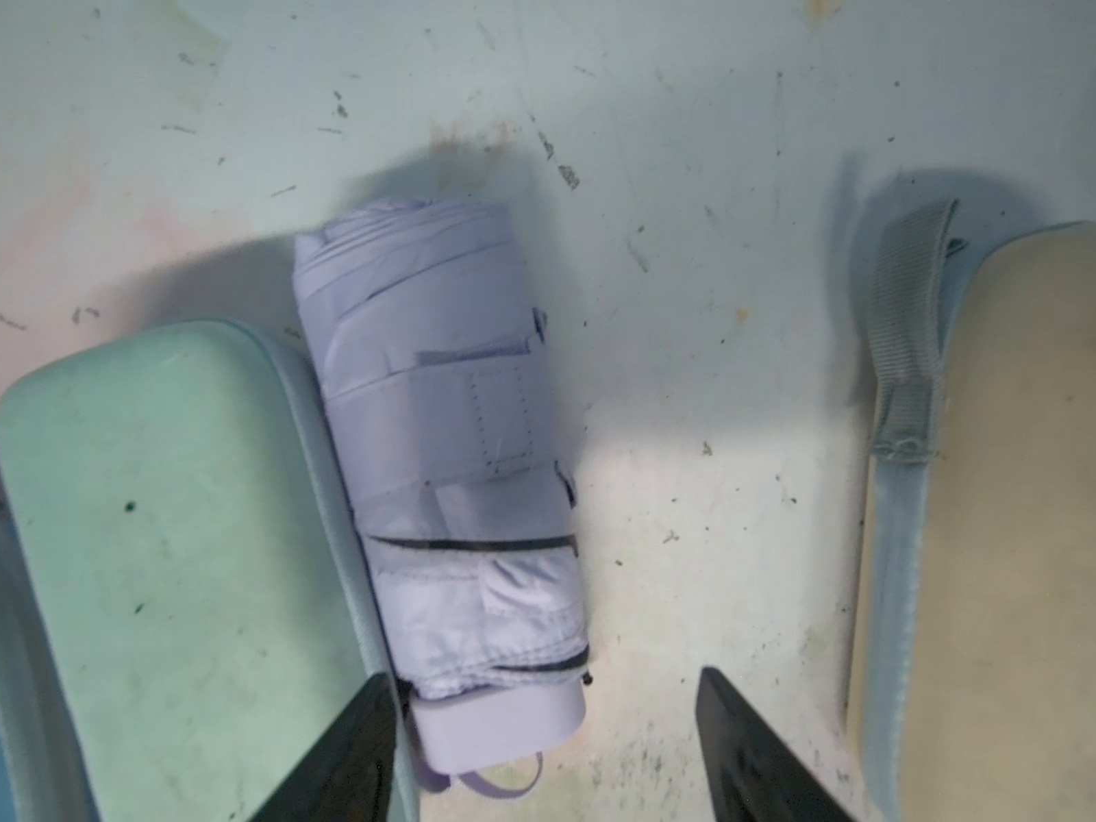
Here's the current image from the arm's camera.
Q: Determine the physical width of the lilac folded fabric umbrella. Answer in a sentence.
A: The lilac folded fabric umbrella has a width of 61 millimetres.
Q: How far does the lilac folded fabric umbrella extend at its longest? Answer in a sentence.
A: Judging from the image, the lilac folded fabric umbrella is about 155 millimetres long.
Q: Estimate, in the real 3D scene, the distance from the lilac folded fabric umbrella at [440, 426] to the closed mint oblong sleeve at [168, 499]. Answer in a sentence.
A: The actual distance between the lilac folded fabric umbrella and the closed mint oblong sleeve is close to 71 millimetres.
